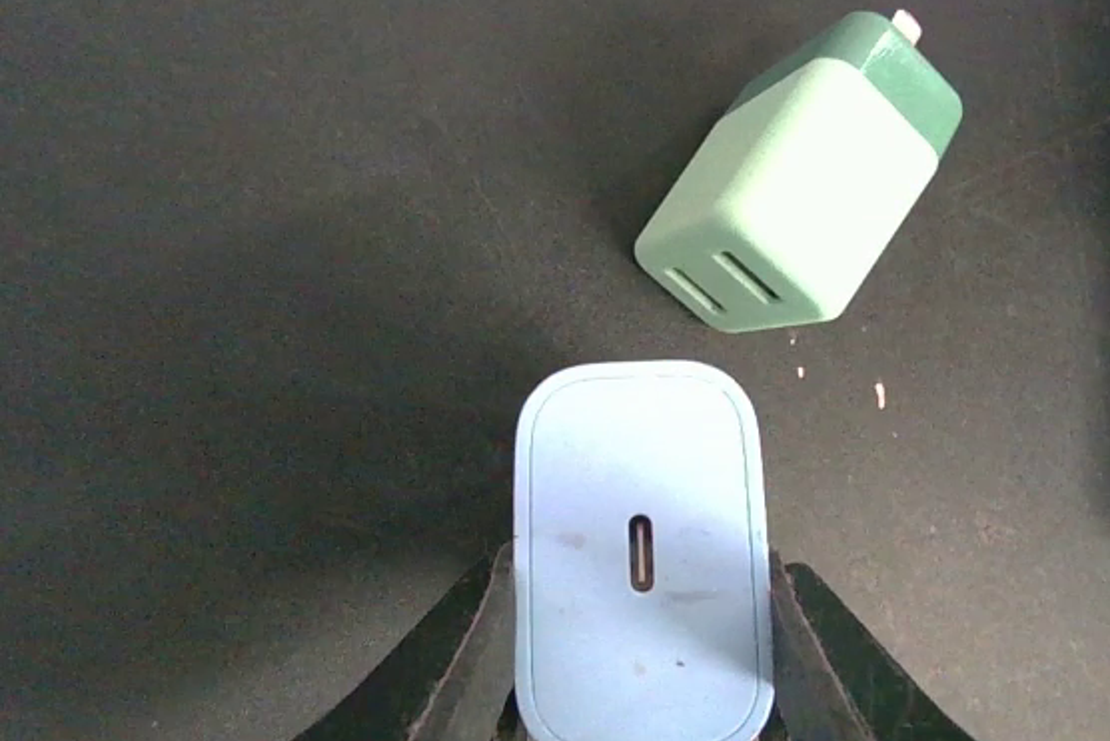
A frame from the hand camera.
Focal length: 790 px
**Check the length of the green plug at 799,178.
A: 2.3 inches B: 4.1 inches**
A

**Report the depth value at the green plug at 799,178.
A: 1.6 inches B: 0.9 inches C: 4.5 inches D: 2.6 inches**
C

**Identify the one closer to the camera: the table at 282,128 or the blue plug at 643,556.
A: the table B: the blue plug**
B

